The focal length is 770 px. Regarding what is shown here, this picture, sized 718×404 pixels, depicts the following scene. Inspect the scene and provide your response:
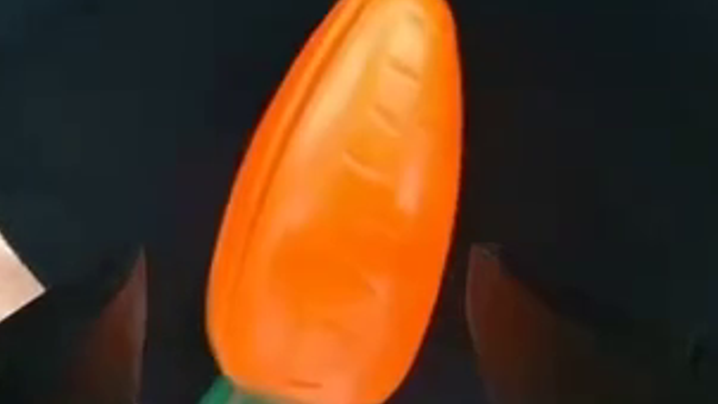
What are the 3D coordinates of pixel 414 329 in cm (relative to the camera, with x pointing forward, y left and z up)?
(12.4, -0.8, -2.0)

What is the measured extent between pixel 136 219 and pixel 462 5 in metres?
0.07

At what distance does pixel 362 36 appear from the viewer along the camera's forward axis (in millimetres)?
112

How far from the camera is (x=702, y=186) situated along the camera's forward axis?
0.439 feet

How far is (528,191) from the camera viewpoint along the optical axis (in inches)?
5.36

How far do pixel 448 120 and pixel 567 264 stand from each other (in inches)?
1.53

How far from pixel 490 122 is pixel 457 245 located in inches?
0.92

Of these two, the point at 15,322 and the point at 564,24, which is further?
the point at 564,24

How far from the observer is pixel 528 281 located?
0.317 ft

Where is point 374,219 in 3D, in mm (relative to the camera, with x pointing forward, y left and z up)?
(117, -2, -2)

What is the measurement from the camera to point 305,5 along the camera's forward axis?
0.419 feet

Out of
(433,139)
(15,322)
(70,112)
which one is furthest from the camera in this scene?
(70,112)

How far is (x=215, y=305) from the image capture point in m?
0.12

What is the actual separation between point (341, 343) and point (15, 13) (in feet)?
0.27

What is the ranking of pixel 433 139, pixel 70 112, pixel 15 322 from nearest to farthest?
1. pixel 15 322
2. pixel 433 139
3. pixel 70 112

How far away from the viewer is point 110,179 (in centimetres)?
14.1

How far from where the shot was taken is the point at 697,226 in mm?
136

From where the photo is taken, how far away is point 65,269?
149 mm

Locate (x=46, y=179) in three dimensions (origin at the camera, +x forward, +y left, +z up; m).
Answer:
(0.142, 0.061, 0.004)

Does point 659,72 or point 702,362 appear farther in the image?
point 659,72

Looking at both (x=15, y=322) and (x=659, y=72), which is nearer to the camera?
(x=15, y=322)

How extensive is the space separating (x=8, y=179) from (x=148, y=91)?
3.5cm

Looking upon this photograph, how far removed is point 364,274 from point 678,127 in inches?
2.22
